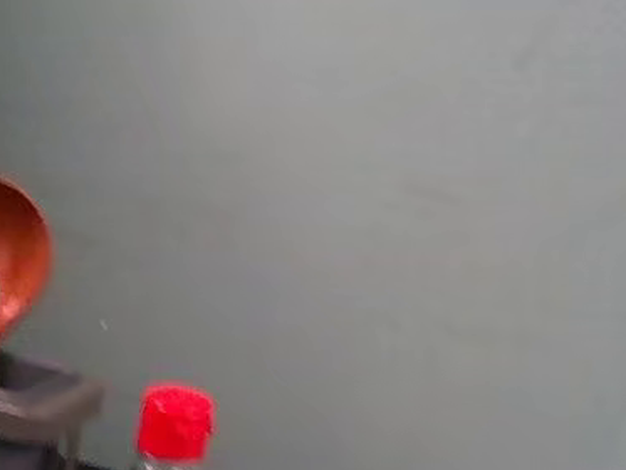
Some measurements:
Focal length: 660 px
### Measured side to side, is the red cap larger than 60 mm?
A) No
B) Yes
A) No

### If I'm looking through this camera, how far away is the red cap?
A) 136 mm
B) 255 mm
B) 255 mm

